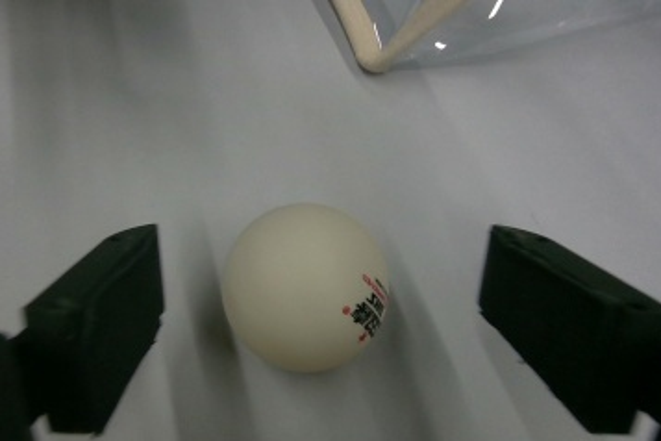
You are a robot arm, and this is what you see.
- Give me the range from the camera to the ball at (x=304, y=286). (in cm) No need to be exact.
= 8
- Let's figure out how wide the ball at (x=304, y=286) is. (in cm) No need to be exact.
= 4
